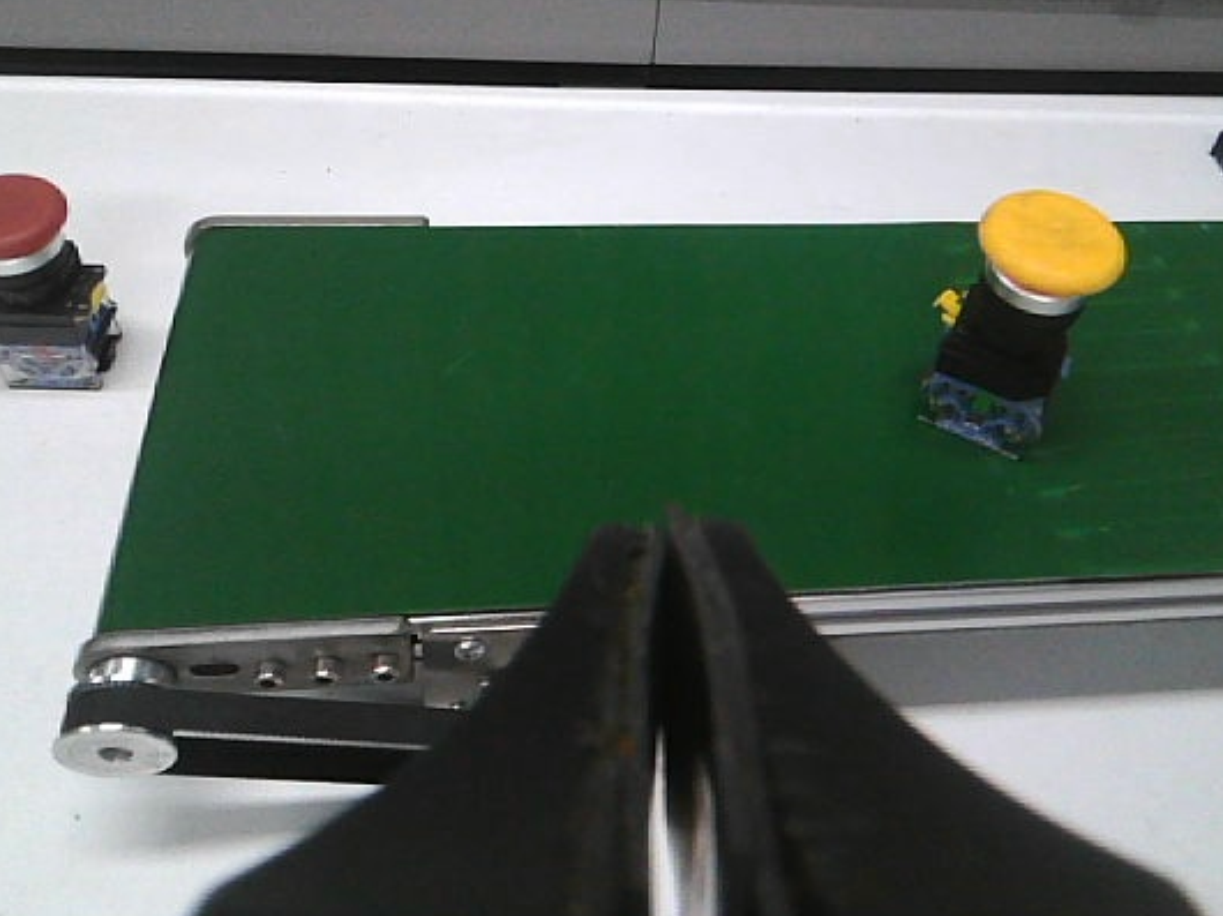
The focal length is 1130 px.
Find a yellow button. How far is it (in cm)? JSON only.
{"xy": [1048, 238], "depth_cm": 31.1}
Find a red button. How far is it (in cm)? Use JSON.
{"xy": [1, 215], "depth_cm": 37.3}
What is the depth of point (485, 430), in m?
0.34
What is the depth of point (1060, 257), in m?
0.31
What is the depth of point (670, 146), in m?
0.55
